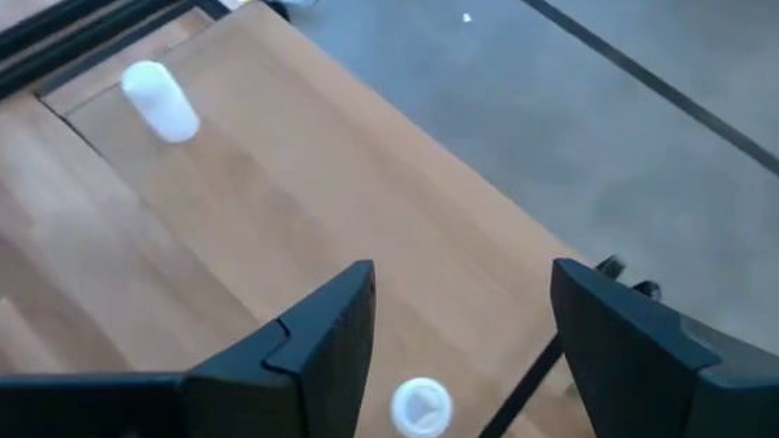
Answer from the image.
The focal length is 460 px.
For someone facing the camera, would it be right to tell them the white cap at pixel 422,401 is on their right compared to the white blob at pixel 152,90? Return JSON.
Answer: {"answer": "no"}
With scissors working up from the picture's bottom, which of the white blob or the white cap at pixel 422,401 do they reach first? Return JSON.
Answer: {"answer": "the white cap"}
If the arm must approach the white cap at pixel 422,401 from the side without crossing over the white blob in the image, should it come from the right or left? Return JSON.
Answer: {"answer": "right"}
